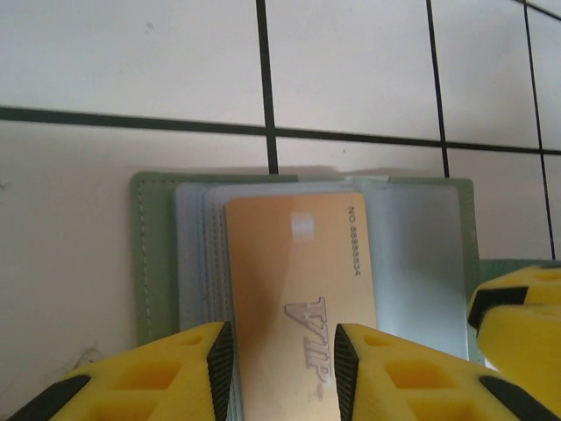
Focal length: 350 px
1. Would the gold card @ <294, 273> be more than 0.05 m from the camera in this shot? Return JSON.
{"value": true}
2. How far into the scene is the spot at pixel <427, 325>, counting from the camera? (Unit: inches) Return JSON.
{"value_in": 5.7}
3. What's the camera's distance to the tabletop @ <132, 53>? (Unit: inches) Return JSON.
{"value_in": 4.2}
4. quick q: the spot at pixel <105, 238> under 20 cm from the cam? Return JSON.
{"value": true}
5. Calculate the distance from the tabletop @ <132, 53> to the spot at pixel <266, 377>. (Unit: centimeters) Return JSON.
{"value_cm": 10.7}
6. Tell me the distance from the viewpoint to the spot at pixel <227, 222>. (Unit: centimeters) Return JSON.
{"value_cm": 10.4}
